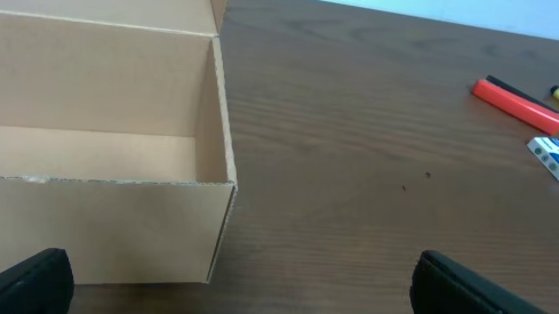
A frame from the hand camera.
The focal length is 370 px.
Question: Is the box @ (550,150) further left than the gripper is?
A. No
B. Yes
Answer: A.

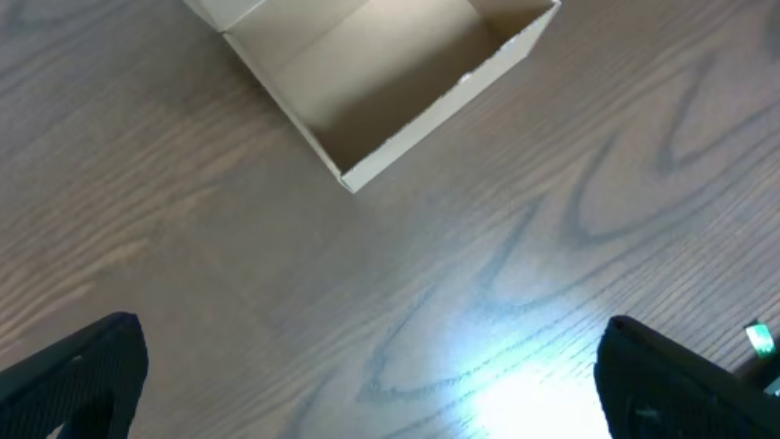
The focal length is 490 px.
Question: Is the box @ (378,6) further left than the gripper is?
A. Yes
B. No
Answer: B.

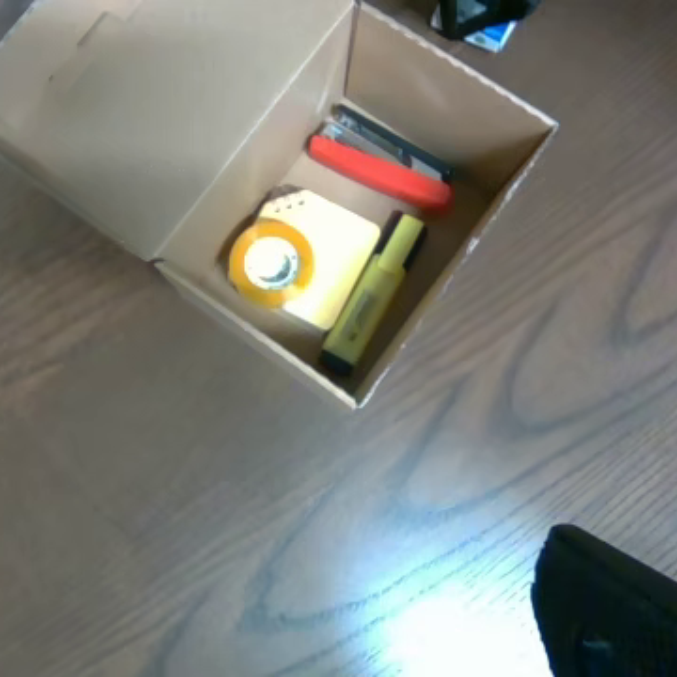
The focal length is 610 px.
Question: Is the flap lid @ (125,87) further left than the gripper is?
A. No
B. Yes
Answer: B.

